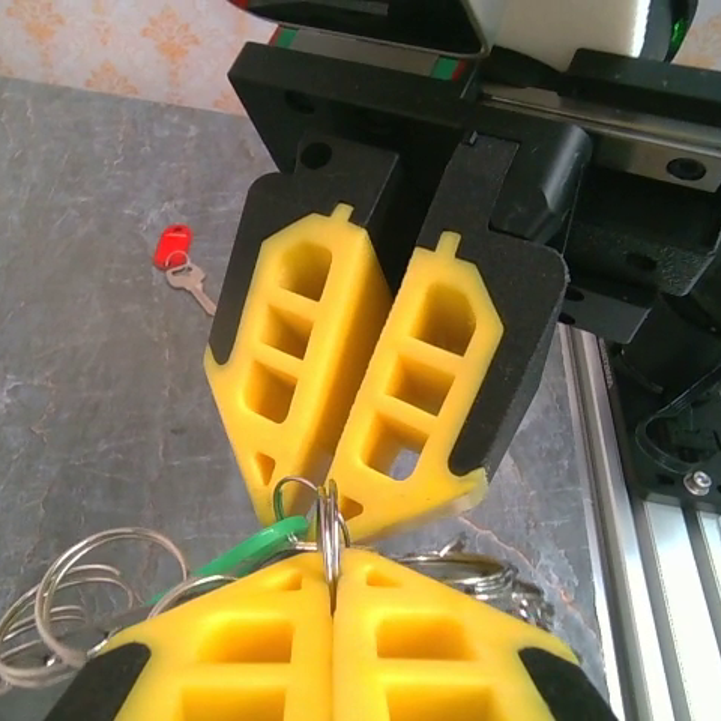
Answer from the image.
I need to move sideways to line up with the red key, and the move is 11.6cm left.
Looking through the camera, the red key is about 42.8cm away.
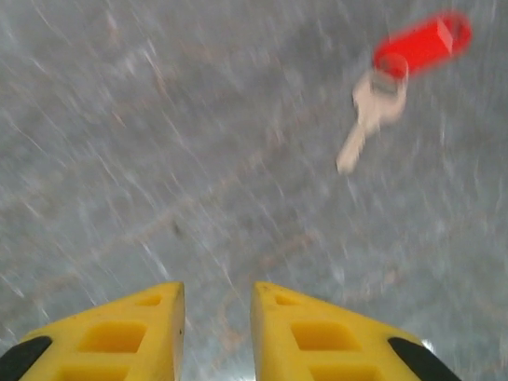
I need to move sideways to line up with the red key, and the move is 11.4cm right.
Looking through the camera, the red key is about 18.3cm away.
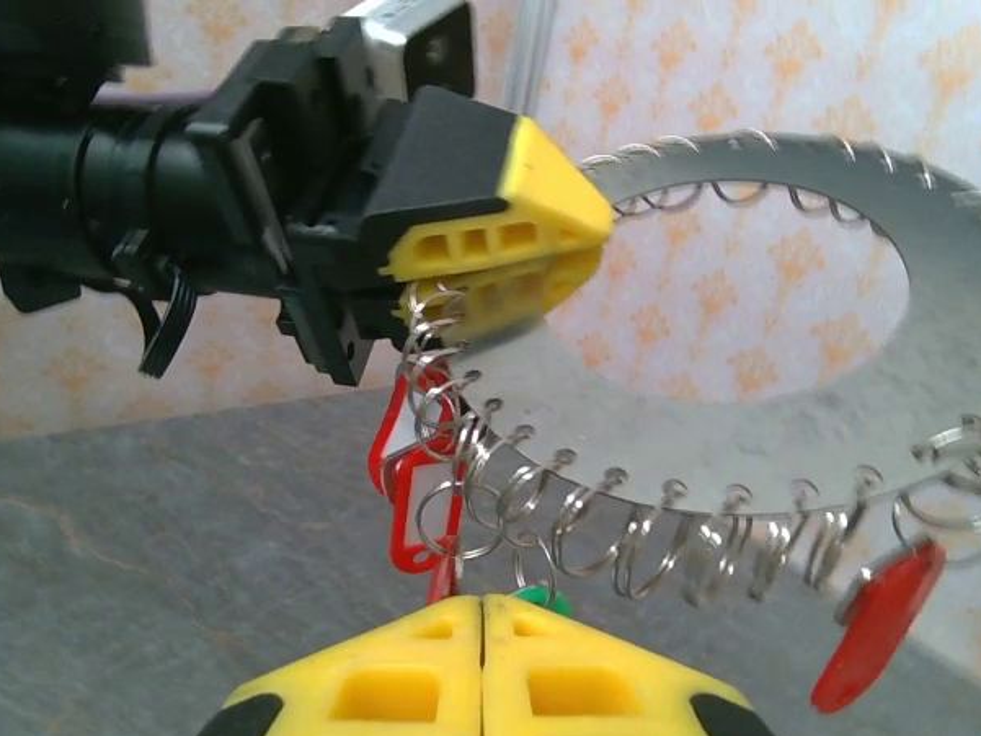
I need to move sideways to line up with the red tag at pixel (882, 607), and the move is 8.1cm right.
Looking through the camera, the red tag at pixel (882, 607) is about 12.9cm away.
